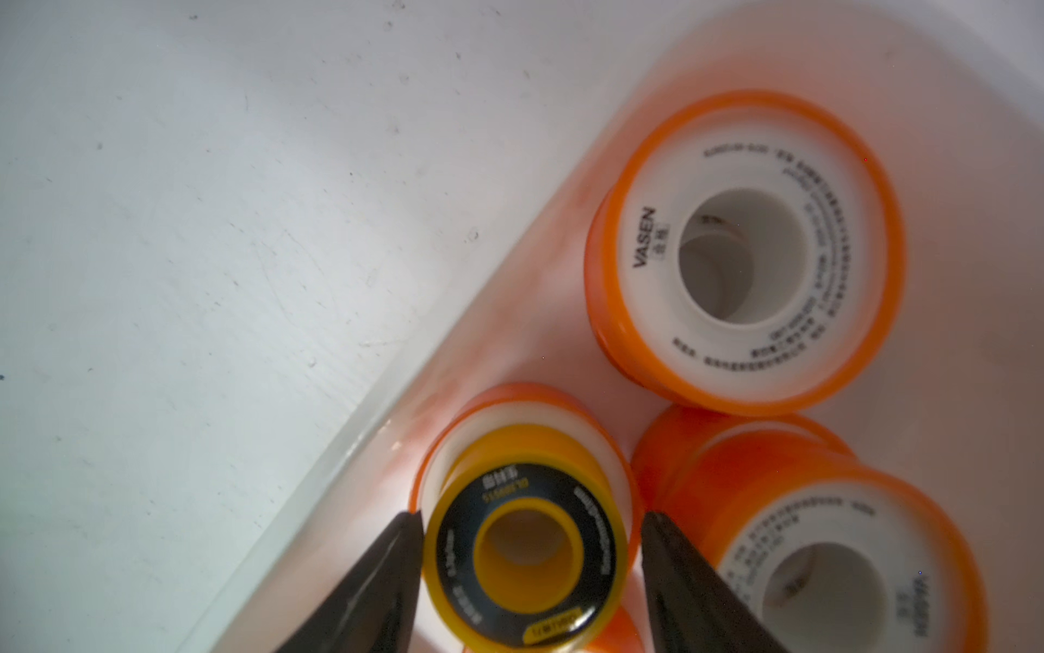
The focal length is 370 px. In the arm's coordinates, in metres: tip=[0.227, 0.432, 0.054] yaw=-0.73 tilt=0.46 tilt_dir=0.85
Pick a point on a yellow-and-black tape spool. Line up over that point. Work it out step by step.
Yellow-and-black tape spool: pixel (526, 481)
Going straight down, the gripper lands at: (527, 470)
Gap right in the image ≈ 0.000 m
Gap up in the image ≈ 0.018 m (measured in the arm's xy plane; from this camera angle, the point appears below the landing spot)
Image right, in the arm's axes = (cos(yaw), sin(yaw)) = (cos(-0.73), sin(-0.73)) = (0.745, -0.667)
Image up, in the arm's axes = (-sin(yaw), cos(yaw)) = (0.667, 0.745)
Move = gap right * image right + gap up * image up = 0.000 * (0.745, -0.667) + 0.018 * (0.667, 0.745) = (0.012, 0.013) m
Goal = tip + move = (0.227, 0.432) + (0.012, 0.013) = (0.239, 0.445) m
Distance to move = sqrt(0.012^2 + 0.013^2) = 0.018 m
Lined up to begin with (within 0.02 m)? 0.018 < 0.02, so yes
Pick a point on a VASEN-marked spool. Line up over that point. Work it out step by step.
VASEN-marked spool: pixel (650, 237)
Going straight down, the gripper lands at: (527, 470)
Gap right in the image ≈ 0.029 m
Gap up in the image ≈ 0.070 m
Image right, in the arm's axes = (cos(yaw), sin(yaw)) = (cos(-0.73), sin(-0.73)) = (0.745, -0.667)
Image up, in the arm's axes = (-sin(yaw), cos(yaw)) = (0.667, 0.745)
Move = gap right * image right + gap up * image up = 0.029 * (0.745, -0.667) + 0.070 * (0.667, 0.745) = (0.068, 0.033) m
Goal = tip + move = (0.227, 0.432) + (0.068, 0.033) = (0.295, 0.465) m
Distance to move = sqrt(0.068^2 + 0.033^2) = 0.076 m
Lined up to begin with (within 0.02 m)? 0.076 >= 0.02, so no
